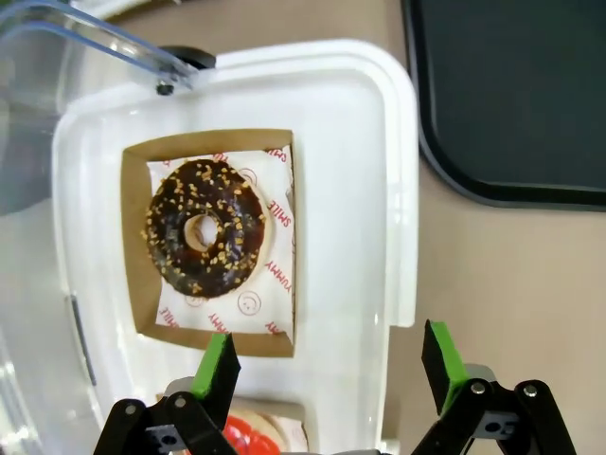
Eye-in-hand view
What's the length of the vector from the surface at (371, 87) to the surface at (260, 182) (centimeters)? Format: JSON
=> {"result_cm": 10}
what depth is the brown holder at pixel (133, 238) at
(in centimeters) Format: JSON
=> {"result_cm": 24}
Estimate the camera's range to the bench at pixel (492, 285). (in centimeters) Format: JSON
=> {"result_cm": 22}
